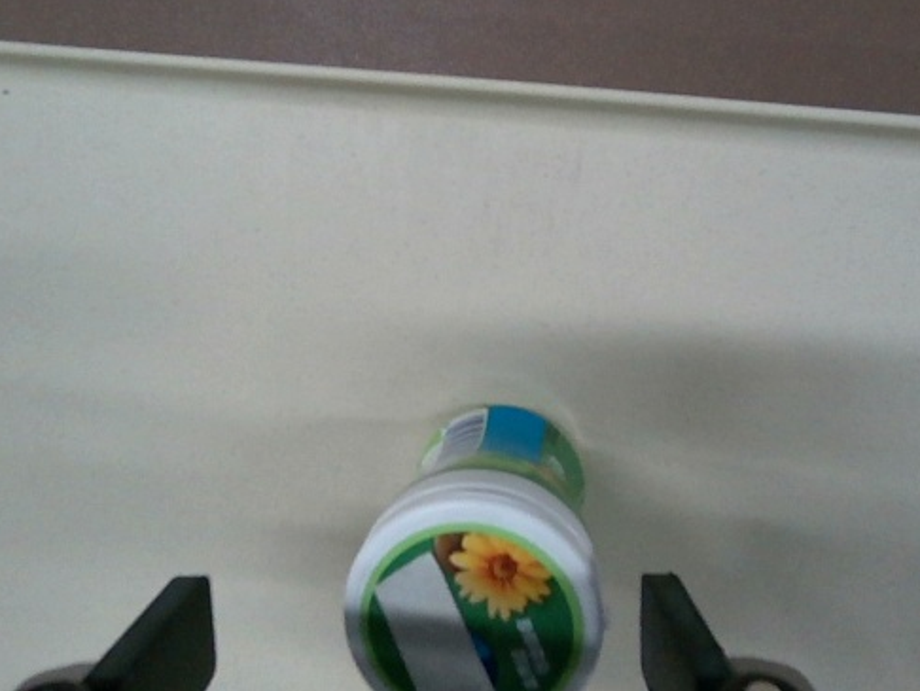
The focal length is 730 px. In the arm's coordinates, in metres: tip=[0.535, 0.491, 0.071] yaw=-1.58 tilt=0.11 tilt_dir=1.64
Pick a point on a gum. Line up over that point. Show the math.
Gum: pixel (476, 606)
Where the gripper would land: (430, 580)
Error right in the picture ≈ 0.011 m
Error up in the picture ≈ 0.001 m
Picture right, in the arm's axes = (cos(yaw), sin(yaw)) = (cos(-1.58), sin(-1.58)) = (-0.009, -1.000)
Picture up, in the arm's axes = (-sin(yaw), cos(yaw)) = (1.000, -0.009)
Move = error right · picture right + error up · picture up = 0.011 · (-0.009, -1.000) + 0.001 · (1.000, -0.009) = (0.001, -0.011) m
Goal = tip + move = (0.535, 0.491) + (0.001, -0.011) = (0.536, 0.480) m
Length of the move = √(0.001² + (-0.011)²) = 0.011 m
Lined up before the move (within 0.02 m)? 0.011 < 0.02, so yes
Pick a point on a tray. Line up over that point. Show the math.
Tray: pixel (89, 311)
Where the gripper would land: (430, 580)
Error right in the picture ≈ -0.125 m
Error up in the picture ≈ 0.051 m
Picture right, in the arm's axes = (cos(yaw), sin(yaw)) = (cos(-1.58), sin(-1.58)) = (-0.009, -1.000)
Picture up, in the arm's axes = (-sin(yaw), cos(yaw)) = (1.000, -0.009)
Move = error right · picture right + error up · picture up = -0.125 · (-0.009, -1.000) + 0.051 · (1.000, -0.009) = (0.052, 0.125) m
Goal = tip + move = (0.535, 0.491) + (0.052, 0.125) = (0.587, 0.616) m
Length of the move = √(0.052² + 0.125²) = 0.135 m
Lined up before the move (within 0.02 m)? 0.135 ≥ 0.02, so no
